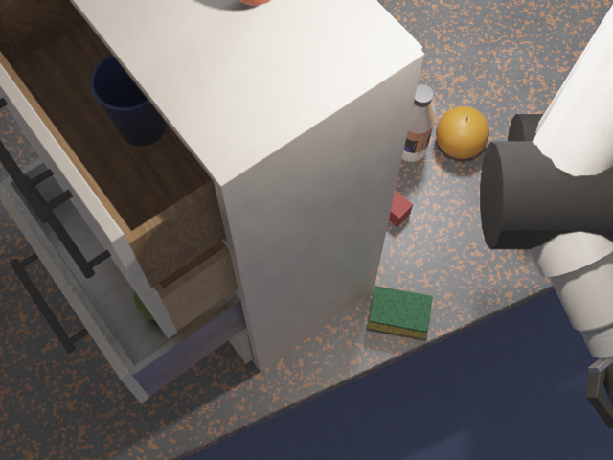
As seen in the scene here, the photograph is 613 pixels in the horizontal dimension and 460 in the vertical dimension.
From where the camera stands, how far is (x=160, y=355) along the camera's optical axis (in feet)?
3.061

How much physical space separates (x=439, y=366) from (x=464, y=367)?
0.056m

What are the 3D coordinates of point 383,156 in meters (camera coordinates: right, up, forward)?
(0.078, 0.074, 0.833)

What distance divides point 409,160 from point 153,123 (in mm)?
604

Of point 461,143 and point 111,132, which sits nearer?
point 111,132

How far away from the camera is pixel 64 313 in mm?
1228

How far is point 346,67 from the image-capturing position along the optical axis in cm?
69.8

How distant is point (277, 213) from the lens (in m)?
0.769

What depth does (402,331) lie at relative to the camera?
1.196 m

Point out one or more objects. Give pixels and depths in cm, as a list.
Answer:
- cup (124, 94): 82.1 cm
- sponge (400, 311): 118.9 cm

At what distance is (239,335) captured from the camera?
1066 mm

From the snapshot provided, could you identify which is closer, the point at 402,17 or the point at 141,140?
the point at 141,140

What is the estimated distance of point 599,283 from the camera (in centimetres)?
78.8

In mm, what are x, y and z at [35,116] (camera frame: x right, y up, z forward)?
(-229, 96, 696)

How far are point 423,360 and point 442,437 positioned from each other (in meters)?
0.174

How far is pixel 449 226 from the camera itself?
1285 mm

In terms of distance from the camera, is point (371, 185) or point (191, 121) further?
point (371, 185)

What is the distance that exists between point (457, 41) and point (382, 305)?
518mm
